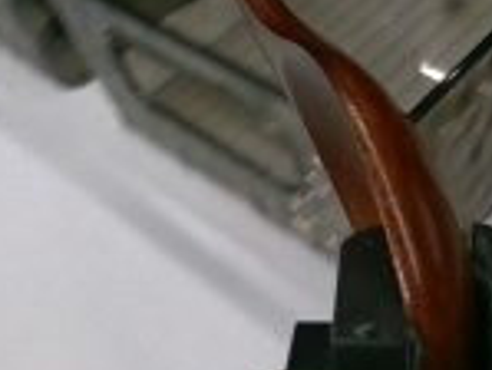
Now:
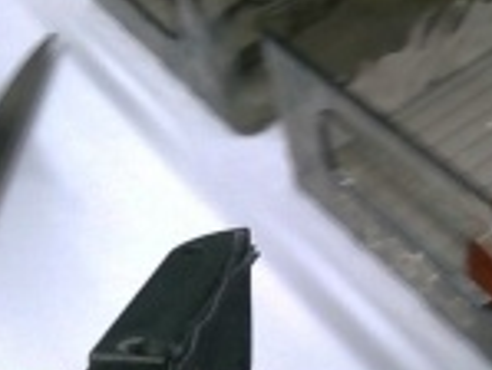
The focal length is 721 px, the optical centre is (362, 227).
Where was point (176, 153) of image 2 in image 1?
[5, 116]
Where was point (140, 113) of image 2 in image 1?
out of view
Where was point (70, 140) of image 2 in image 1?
out of view
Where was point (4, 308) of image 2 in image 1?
out of view
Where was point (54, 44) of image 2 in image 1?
out of view
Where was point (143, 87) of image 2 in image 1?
out of view
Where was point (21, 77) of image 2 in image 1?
out of view
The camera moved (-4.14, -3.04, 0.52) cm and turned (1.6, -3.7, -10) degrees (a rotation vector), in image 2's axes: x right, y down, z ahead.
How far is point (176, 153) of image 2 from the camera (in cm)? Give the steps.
Same point in image 1: (5, 116)
Lens distortion: small
With the camera's turn undone = (5, 116) rotated by (-1.6, 3.7, 10) degrees = (84, 85)
Shift in x = 84 − 176 = -92 px
Pixels from centre = 84 − 362 = -278 px
Depth = (focal length × move right − pixels from centre × move ahead) ÷ shift = (721 × (-4.14) − (-278) × 0.52) ÷ (-92) = (-2984.94 − (-144.56)) ÷ (-92) = -2840.38 ÷ (-92) = 30.9 cm
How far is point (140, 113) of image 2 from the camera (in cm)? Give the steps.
Same point in image 1: out of view, so can't triangulate
Depth by eye ≈ 32.4 cm
